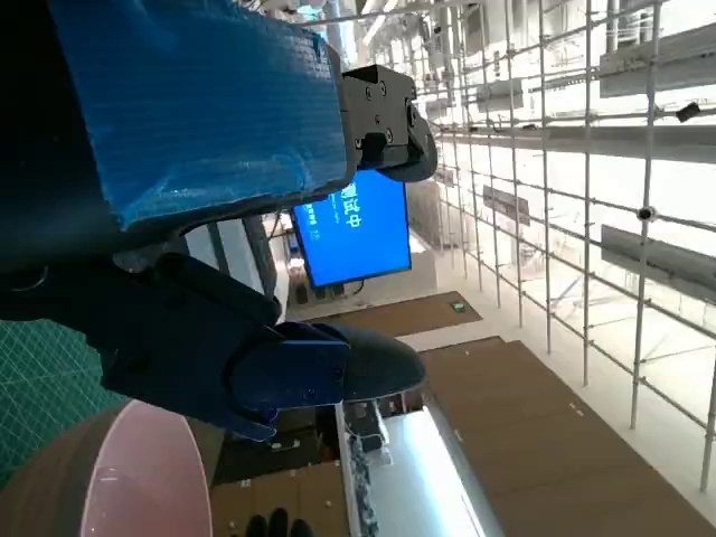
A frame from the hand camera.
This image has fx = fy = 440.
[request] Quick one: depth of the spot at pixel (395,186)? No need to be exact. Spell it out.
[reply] One hundred thirty-three centimetres
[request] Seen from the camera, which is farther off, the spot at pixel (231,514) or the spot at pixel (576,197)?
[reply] The spot at pixel (576,197)
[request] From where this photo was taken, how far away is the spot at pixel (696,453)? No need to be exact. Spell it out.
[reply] Two hundred sixty centimetres
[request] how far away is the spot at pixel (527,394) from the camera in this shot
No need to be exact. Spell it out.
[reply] Three hundred seven centimetres
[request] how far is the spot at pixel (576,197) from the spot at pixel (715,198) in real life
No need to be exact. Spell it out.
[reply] Ninety-nine centimetres
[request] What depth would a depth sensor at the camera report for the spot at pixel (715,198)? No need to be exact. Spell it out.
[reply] Two hundred twenty-seven centimetres
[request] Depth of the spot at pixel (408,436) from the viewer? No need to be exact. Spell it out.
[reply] Three hundred twenty centimetres
